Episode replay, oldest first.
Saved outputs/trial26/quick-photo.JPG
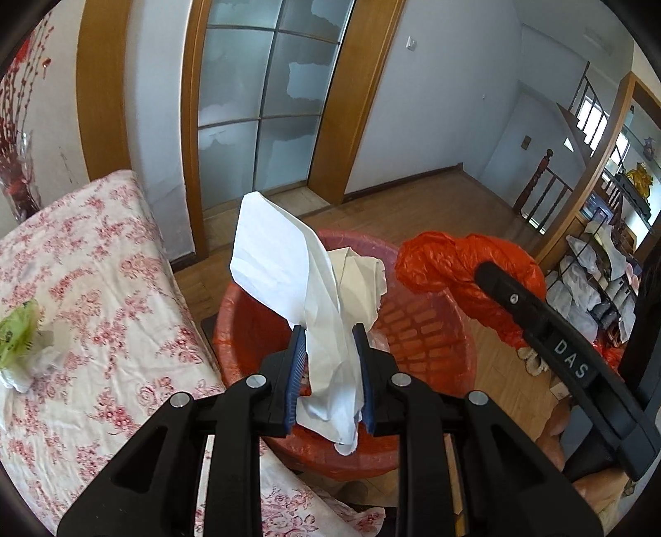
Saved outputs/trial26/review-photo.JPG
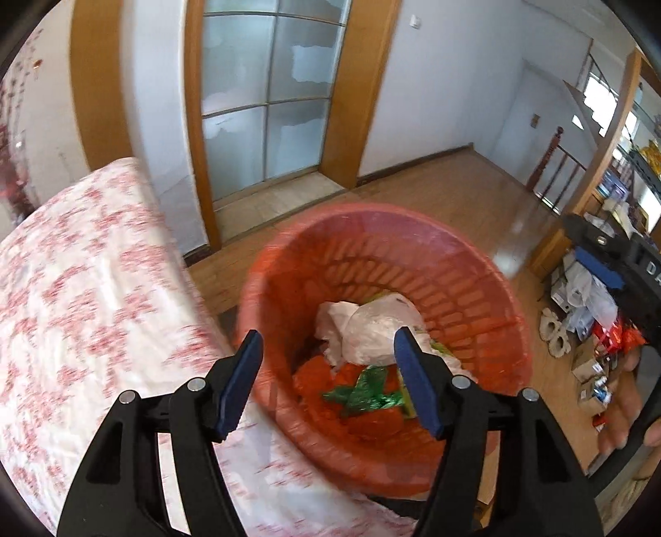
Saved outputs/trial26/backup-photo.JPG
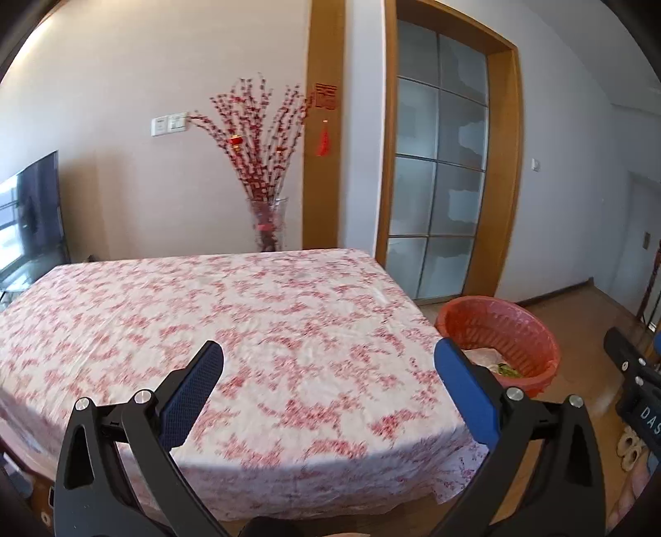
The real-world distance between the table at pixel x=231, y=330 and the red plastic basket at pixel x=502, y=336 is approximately 59.8 centimetres.
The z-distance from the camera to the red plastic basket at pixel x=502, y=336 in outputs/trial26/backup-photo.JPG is 50.5 centimetres.
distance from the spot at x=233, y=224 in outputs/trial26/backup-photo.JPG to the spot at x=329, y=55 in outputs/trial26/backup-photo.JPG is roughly 86.2 centimetres
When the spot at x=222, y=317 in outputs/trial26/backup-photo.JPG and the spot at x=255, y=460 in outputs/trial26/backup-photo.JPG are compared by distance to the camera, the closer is the spot at x=255, y=460 in outputs/trial26/backup-photo.JPG.
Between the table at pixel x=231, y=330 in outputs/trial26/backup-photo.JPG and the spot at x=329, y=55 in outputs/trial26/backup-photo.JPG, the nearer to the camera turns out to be the table at pixel x=231, y=330 in outputs/trial26/backup-photo.JPG.
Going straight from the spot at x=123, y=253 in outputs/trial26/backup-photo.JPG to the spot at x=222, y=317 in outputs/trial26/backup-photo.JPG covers 102.6 centimetres.
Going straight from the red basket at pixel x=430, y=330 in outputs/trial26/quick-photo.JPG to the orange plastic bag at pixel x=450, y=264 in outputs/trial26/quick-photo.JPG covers 19.2 centimetres.
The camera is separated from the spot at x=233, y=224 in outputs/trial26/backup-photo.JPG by 105.6 centimetres.
